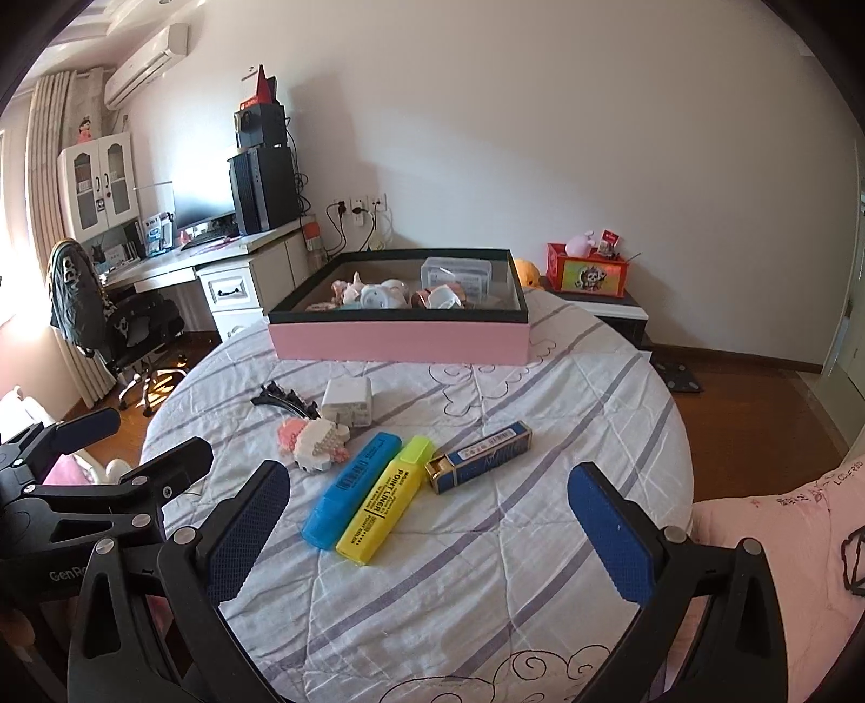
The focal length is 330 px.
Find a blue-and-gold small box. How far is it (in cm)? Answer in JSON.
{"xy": [478, 457], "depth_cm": 21.7}
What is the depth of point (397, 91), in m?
1.072
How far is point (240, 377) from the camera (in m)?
0.338
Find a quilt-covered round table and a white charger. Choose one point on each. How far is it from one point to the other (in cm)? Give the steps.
Quilt-covered round table: at (540, 541), depth ≈ 17.3 cm
White charger: at (348, 400), depth ≈ 26.4 cm
Difference in the image plane ≈ 15.3 cm
Depth difference = 26.4 - 17.3 = 9.1 cm
Distance = √(difference in the image plane² + depth difference²) = √(15.3² + 9.1²) = 17.8 cm
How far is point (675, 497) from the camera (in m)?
0.178
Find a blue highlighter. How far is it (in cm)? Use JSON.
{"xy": [351, 489], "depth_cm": 20.3}
